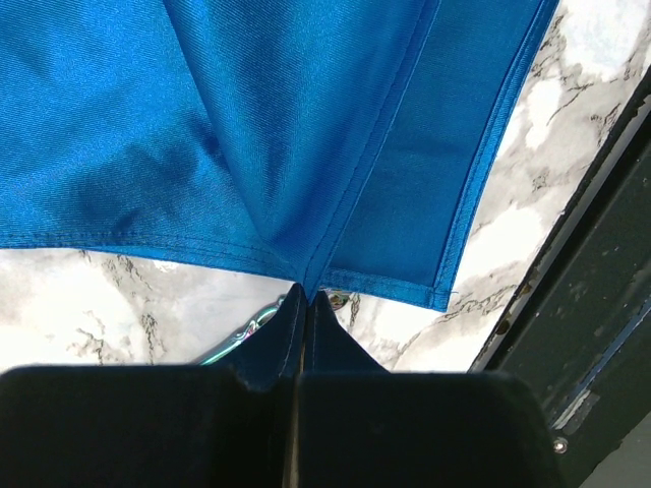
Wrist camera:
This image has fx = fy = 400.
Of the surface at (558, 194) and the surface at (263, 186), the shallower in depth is the surface at (263, 186).
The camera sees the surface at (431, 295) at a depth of 0.189 meters.
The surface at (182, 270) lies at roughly 0.173 meters from the camera.
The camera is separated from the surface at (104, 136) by 0.147 meters.
